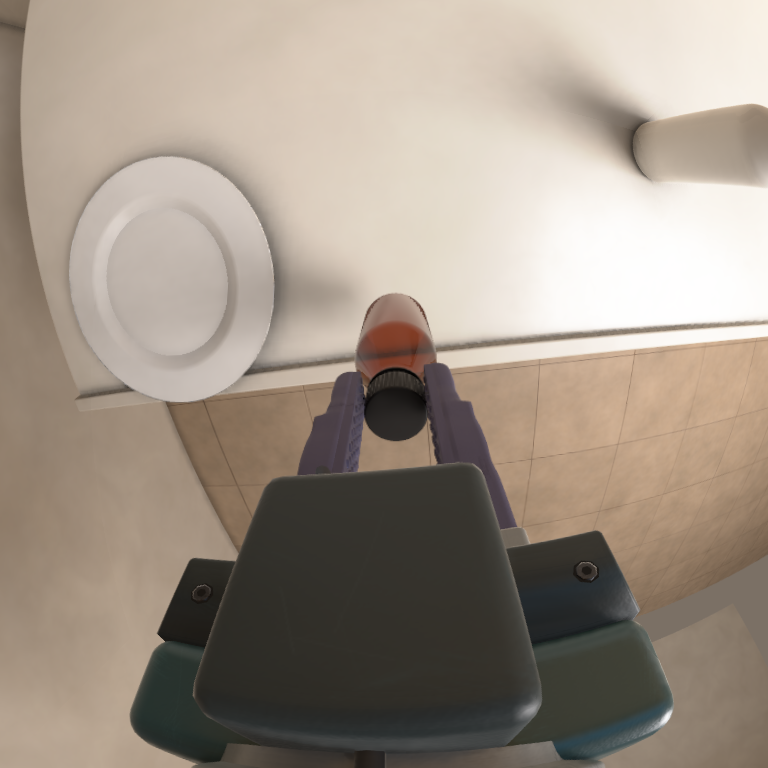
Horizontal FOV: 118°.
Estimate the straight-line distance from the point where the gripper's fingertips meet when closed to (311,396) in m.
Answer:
1.269

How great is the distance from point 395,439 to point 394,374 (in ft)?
0.095

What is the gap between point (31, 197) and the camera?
27.3 cm

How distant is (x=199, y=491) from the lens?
5.246 feet

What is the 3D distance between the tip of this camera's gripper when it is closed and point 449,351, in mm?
194

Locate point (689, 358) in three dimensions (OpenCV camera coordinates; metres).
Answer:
(1.390, -0.116, 1.299)

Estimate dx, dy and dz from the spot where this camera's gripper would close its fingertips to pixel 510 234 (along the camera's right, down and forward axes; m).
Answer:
(0.111, -0.137, 0.141)

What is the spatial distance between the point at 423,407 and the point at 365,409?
0.025 meters

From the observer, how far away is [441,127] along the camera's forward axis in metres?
0.269

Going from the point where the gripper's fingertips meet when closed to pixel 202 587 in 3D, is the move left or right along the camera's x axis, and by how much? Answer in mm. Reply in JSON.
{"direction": "left", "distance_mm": 38}

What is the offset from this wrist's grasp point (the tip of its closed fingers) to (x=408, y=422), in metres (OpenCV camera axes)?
(0.006, 0.017, -0.007)

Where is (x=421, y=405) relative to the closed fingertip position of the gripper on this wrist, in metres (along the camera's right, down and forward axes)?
(0.011, 0.009, -0.011)

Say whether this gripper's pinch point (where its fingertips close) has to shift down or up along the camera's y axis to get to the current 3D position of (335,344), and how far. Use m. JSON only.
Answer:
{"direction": "up", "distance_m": 0.039}

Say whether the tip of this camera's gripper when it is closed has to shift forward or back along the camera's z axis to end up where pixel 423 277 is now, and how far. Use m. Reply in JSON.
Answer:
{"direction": "forward", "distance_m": 0.162}

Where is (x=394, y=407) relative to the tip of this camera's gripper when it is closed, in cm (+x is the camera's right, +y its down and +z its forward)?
(0.0, 1.0, -1.0)

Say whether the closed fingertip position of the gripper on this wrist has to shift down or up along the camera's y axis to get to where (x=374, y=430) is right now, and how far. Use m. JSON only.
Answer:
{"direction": "down", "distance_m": 0.020}

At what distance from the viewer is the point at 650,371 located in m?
1.333

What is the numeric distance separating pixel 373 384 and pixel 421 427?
28mm

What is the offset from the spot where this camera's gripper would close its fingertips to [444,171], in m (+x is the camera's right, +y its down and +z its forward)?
(0.048, -0.186, 0.118)

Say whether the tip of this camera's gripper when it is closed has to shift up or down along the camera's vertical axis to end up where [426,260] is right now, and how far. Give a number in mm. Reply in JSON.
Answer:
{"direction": "up", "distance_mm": 112}
